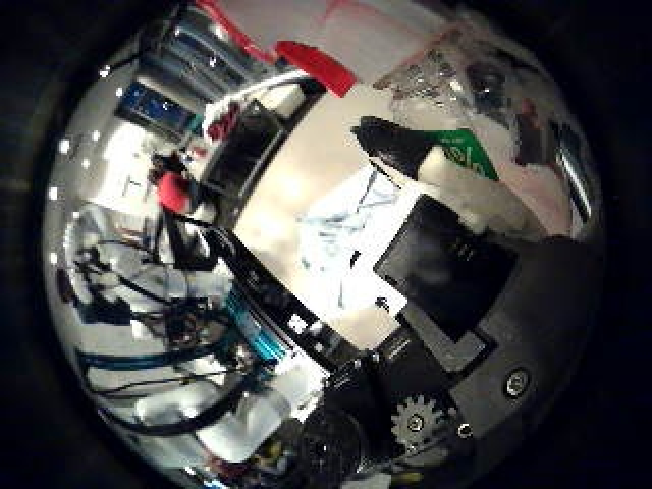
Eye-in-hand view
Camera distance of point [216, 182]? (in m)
1.884

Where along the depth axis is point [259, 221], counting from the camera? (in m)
0.598

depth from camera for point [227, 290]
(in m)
0.519

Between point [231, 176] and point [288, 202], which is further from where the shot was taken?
point [231, 176]

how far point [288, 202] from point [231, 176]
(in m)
1.918

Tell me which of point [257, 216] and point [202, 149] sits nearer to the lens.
point [257, 216]

